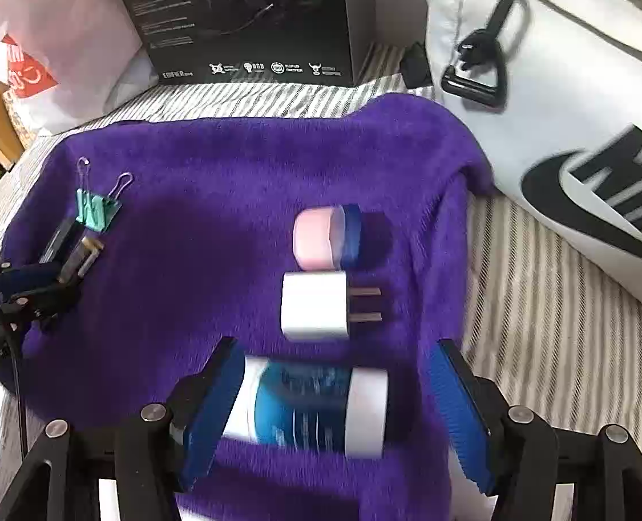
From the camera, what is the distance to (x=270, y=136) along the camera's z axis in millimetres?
204

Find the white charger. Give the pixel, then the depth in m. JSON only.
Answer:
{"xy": [316, 306], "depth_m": 0.149}

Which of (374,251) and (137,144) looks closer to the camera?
(374,251)

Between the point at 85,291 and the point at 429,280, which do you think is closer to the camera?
the point at 429,280

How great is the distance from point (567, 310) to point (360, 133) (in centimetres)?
15.4

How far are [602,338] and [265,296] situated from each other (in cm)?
18.9

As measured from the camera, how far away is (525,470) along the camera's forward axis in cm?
5.3

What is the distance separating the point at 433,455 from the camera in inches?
4.30

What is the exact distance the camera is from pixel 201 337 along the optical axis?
0.580 feet

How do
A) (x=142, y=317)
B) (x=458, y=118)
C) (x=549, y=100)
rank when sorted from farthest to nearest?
(x=142, y=317) > (x=458, y=118) > (x=549, y=100)

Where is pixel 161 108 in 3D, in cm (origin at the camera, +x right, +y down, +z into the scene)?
(-15.9, -14.8, 29.8)

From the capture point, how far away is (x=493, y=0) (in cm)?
11.2

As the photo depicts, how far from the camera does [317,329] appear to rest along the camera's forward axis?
0.147m

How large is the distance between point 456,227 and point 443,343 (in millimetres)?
66

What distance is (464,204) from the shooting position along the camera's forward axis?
156mm

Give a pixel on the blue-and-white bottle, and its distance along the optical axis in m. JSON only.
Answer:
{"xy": [308, 404], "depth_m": 0.121}

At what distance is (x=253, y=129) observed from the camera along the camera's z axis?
20.5 cm

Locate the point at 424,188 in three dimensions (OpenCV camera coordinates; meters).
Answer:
(0.054, -0.037, 0.175)

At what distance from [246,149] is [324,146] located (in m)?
0.052
